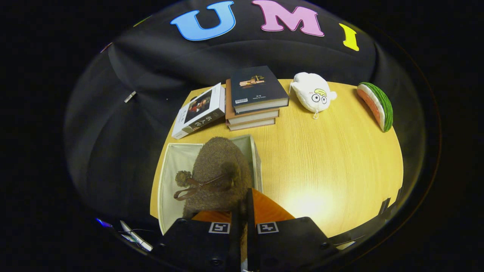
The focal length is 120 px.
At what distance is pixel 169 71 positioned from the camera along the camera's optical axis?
539 millimetres

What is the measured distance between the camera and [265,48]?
45.5 centimetres

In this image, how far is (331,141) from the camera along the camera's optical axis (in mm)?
338

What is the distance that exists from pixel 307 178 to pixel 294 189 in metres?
0.054

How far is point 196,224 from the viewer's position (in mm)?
62

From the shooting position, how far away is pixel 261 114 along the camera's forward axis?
14.80 inches

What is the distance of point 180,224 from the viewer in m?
0.058

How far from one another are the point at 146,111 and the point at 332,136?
1.136m

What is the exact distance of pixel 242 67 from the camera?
57.2cm

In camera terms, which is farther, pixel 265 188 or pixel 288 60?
pixel 288 60

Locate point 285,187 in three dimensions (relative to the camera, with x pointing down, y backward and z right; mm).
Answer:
(151, -318, 112)

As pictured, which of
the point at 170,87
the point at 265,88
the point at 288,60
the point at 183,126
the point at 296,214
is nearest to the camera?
the point at 296,214

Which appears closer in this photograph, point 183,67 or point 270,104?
point 270,104

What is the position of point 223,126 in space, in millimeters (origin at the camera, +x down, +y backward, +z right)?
(-65, -474, -85)

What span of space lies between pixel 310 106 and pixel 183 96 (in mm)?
798

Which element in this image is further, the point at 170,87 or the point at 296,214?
the point at 170,87

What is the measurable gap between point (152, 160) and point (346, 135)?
45.57 inches

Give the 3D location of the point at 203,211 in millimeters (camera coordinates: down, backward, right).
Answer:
(73, -89, -37)

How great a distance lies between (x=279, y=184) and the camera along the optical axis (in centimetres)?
32.5

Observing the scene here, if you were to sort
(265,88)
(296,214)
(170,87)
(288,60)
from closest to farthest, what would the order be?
(296,214), (265,88), (288,60), (170,87)

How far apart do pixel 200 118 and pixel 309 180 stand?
40.4cm

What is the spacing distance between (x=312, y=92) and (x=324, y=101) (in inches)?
2.24

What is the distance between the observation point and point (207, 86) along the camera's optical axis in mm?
688
